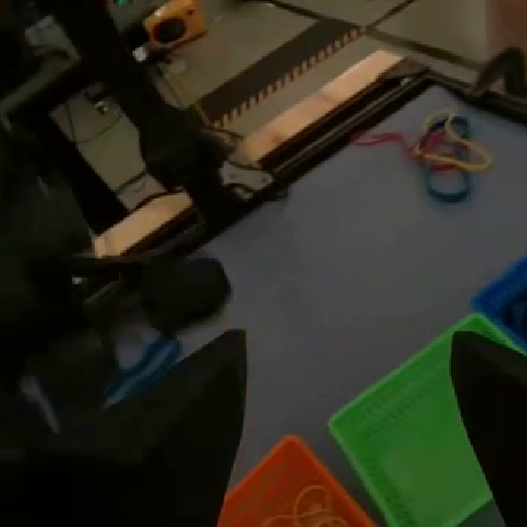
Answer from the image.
**Question:** Which way do you shift the gripper sideways to widen the gap between it and the orange basket at 287,495?
(a) left
(b) right
**Answer:** (b) right

**Question:** hey, in this photo is the green basket at 398,432 on the left or right side of the orange basket at 287,495?
(a) right
(b) left
**Answer:** (a) right

**Question:** Does moving the gripper forward 520 mm result in the fingertips passing the orange basket at 287,495?
(a) No
(b) Yes
**Answer:** (b) Yes

